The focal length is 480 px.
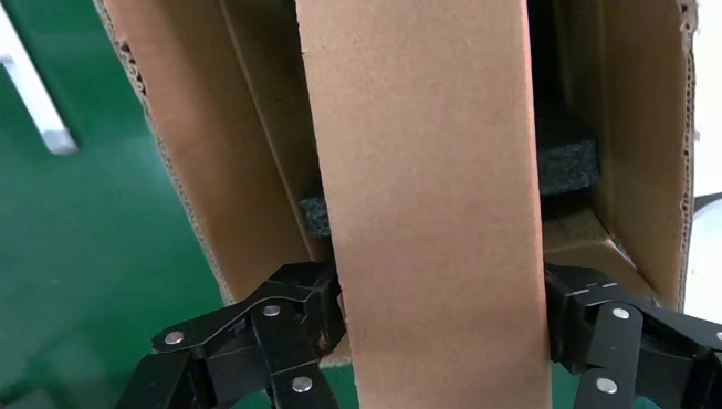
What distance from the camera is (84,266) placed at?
1311 mm

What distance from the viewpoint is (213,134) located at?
357 mm

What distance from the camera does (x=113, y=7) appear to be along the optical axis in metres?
0.273

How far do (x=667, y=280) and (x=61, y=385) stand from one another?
1.778m

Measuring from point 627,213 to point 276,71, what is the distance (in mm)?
339

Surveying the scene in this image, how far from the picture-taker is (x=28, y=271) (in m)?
1.350

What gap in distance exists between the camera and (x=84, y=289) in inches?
53.07

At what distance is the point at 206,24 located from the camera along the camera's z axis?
37.6 cm

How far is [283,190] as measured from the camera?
0.457 meters

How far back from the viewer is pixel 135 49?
0.933 feet

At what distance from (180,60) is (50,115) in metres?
0.954

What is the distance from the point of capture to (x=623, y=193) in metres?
0.367

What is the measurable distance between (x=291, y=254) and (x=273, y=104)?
0.140m

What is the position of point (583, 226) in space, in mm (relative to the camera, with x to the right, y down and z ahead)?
(215, 21, 449)

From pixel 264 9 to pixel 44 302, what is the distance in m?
1.295

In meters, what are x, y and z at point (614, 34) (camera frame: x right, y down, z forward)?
(0.178, -0.119, 0.331)

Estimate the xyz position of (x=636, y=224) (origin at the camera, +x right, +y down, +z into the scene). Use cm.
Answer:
(20.6, 1.5, 34.4)

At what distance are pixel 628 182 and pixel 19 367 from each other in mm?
1808

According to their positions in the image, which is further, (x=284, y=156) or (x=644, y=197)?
(x=284, y=156)

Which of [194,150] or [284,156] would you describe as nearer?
[194,150]
